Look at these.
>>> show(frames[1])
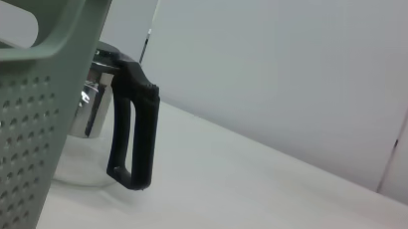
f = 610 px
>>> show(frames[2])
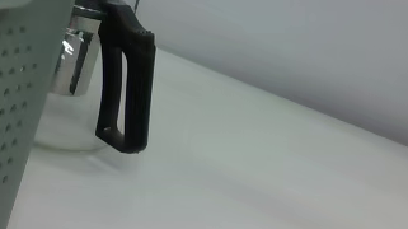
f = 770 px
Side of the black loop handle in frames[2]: left.
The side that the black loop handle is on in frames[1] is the left.
